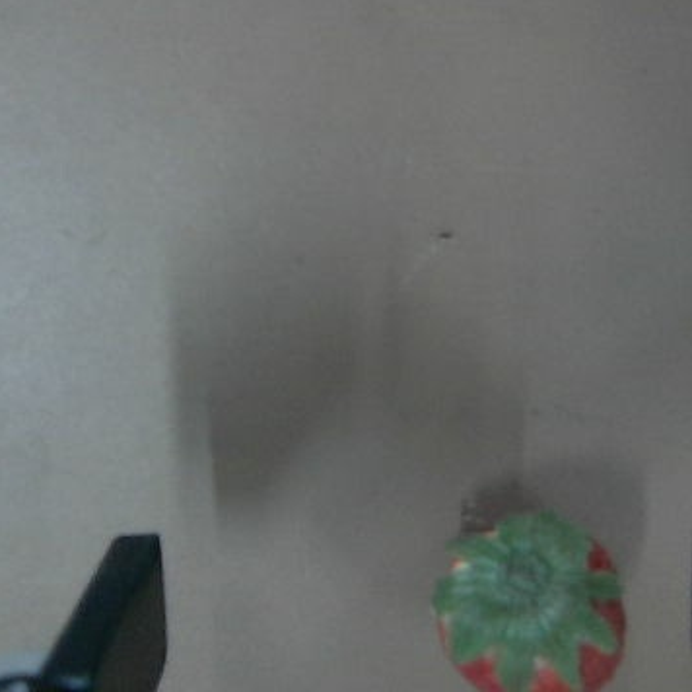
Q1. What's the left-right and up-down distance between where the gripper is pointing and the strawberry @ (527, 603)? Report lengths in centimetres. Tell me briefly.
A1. Before approaching the strawberry @ (527, 603), the arm must first move 1.6 cm right and 0.3 cm down.

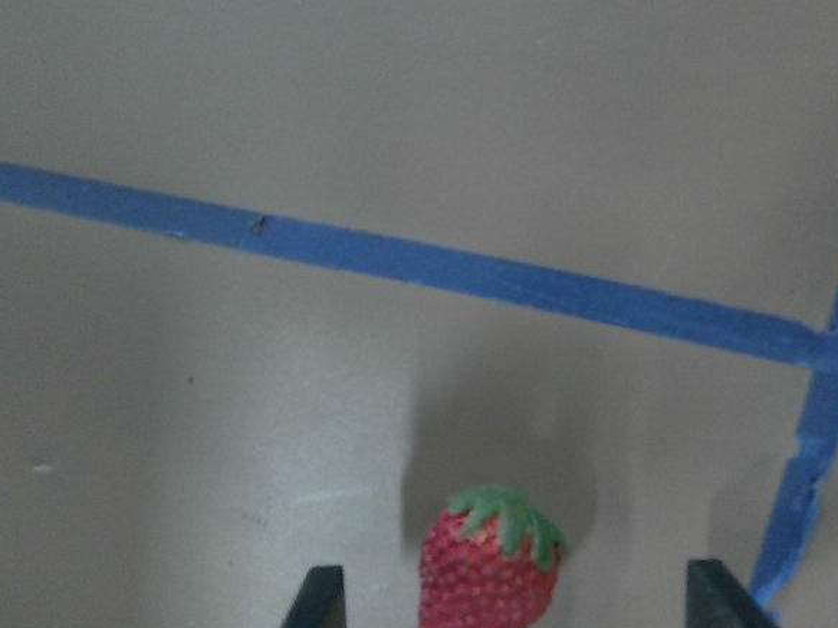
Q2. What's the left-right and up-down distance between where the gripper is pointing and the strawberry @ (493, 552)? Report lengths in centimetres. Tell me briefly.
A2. Before approaching the strawberry @ (493, 552), the arm must first move 0.5 cm left and 1.8 cm up.

